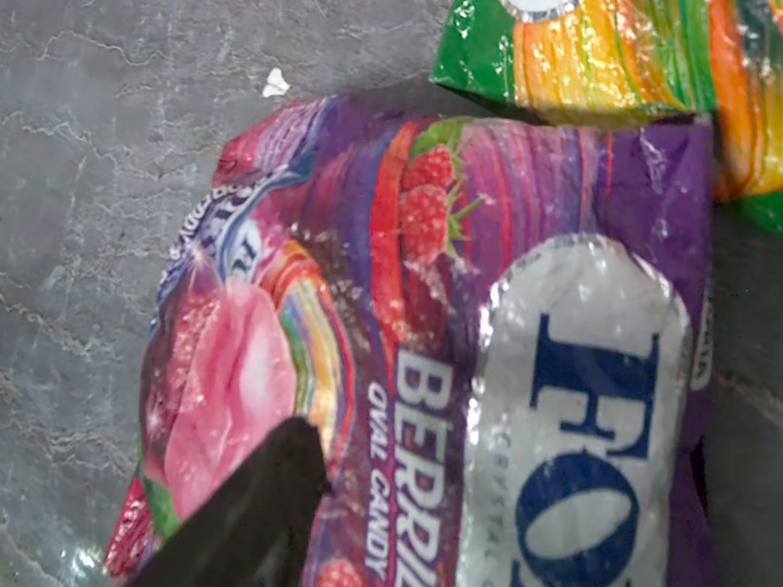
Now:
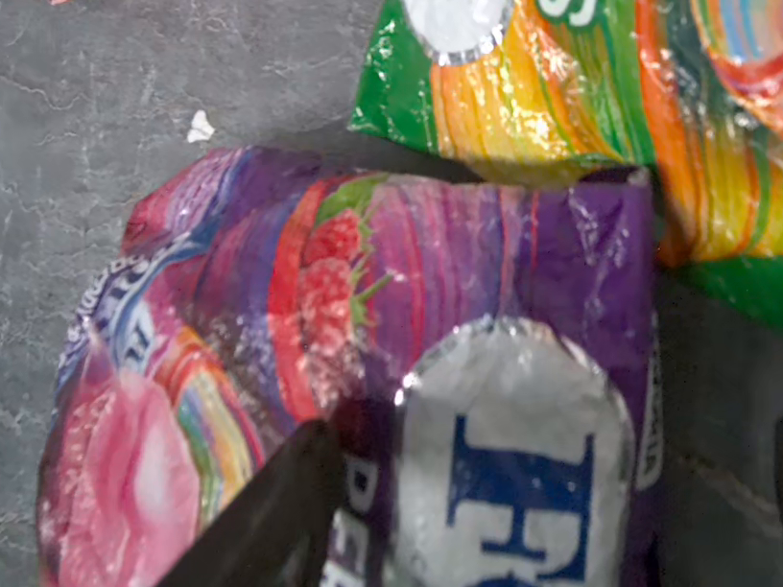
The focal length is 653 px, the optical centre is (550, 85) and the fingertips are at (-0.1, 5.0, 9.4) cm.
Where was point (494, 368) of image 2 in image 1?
[573, 276]
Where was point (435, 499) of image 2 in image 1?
[519, 385]
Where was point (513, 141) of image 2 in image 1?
[587, 91]
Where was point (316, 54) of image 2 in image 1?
[390, 19]
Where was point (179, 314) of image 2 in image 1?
[286, 229]
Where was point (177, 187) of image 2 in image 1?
[265, 130]
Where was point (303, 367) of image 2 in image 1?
[400, 276]
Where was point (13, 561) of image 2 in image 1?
[80, 477]
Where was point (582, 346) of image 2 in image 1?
[650, 261]
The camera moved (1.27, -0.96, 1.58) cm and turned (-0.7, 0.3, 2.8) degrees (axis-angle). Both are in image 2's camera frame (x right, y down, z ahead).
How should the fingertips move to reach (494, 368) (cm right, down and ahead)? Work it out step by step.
In image 1: (573, 276)
Lens distortion: small
With the camera's turn undone = (573, 276) rotated by (0.7, -0.3, -2.8) degrees = (579, 266)
Shift in y = 266 - 368 = -102 px
Pixels from centre = 266 - 85 = 181 px
Depth = (focal length * move down - pixels from centre * move ahead) / shift = (653 * (-0.96) - 181 * 1.58) / (-102) = (-626.88 - 285.98) / (-102) = -912.86 / (-102) = 8.9 cm
Right of the camera: about -0.8 cm
Down from the camera: about 3.7 cm
From the fingertips = (right, down, depth) - fingertips = (-0.8, 3.7, 8.9) - (-0.1, 5.0, 9.4) = (-0.7, -1.3, -0.5) cm
Between the fingers? maybe
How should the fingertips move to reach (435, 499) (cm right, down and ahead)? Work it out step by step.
In image 1: (519, 385)
Lens distortion: small
With the camera's turn undone = (519, 385) rotated by (0.7, -0.3, -2.8) degrees = (530, 377)
Shift in y = 377 - 499 = -122 px
Pixels from centre = 377 - 85 = 292 px
Depth = (focal length * move down - pixels from centre * move ahead) / shift = (653 * (-0.96) - 292 * 1.58) / (-122) = (-626.88 - 461.36) / (-122) = -1088.24 / (-122) = 8.9 cm
Right of the camera: about -1.6 cm
Down from the camera: about 5.3 cm
From the fingertips = (right, down, depth) - fingertips = (-1.6, 5.3, 8.9) - (-0.1, 5.0, 9.4) = (-1.5, 0.3, -0.5) cm
Between the fingers? yes
